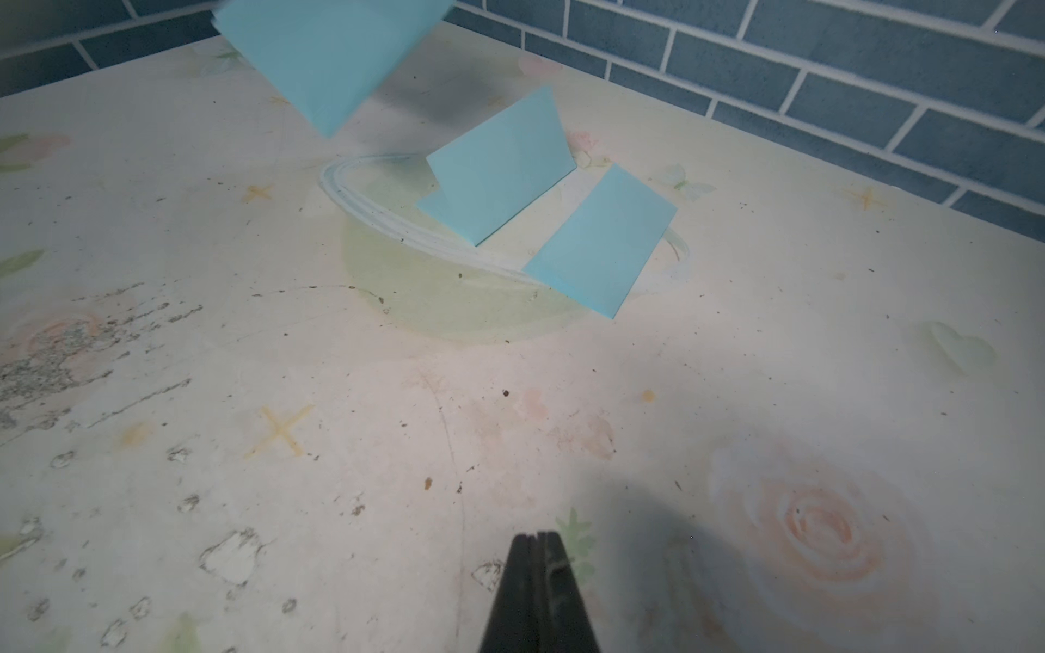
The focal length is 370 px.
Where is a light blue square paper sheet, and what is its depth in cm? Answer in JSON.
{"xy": [495, 168], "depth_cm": 25.5}
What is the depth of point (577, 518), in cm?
15.8
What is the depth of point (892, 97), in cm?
30.6
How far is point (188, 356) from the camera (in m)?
0.193
